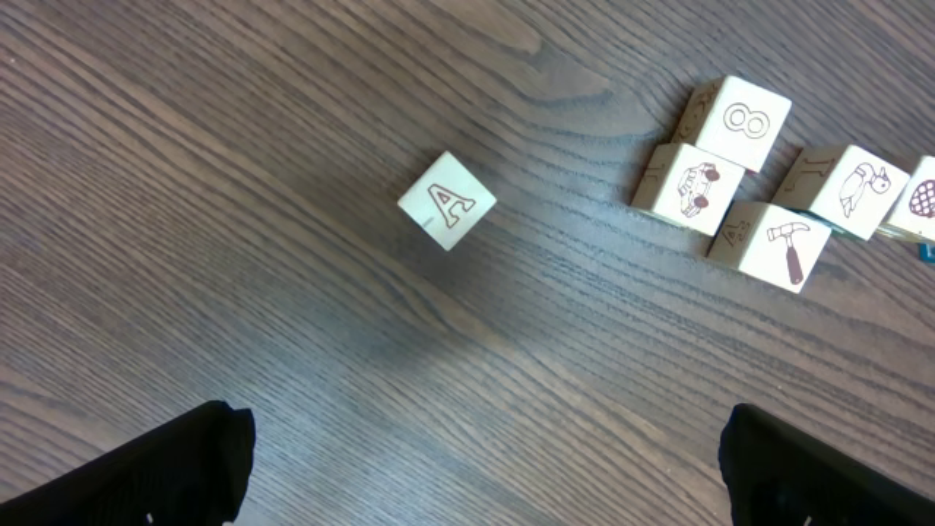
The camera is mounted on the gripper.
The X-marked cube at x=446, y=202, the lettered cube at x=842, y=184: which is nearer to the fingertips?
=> My pick is the X-marked cube.
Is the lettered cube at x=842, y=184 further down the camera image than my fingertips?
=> No.
